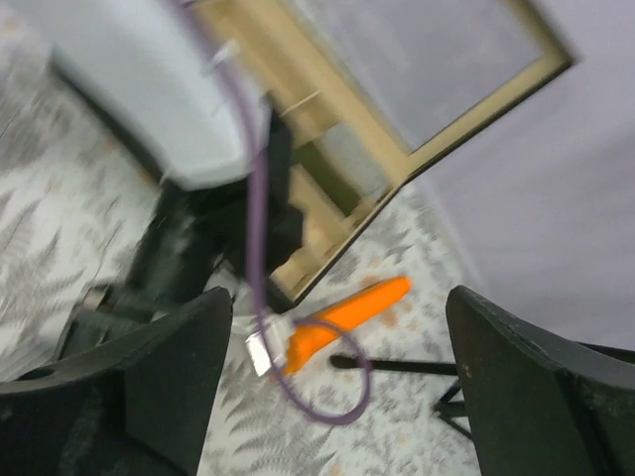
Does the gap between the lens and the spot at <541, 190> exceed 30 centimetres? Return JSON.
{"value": true}
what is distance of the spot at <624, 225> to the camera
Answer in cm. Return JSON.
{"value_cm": 49.7}
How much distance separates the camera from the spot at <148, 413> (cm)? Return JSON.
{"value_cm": 8.7}
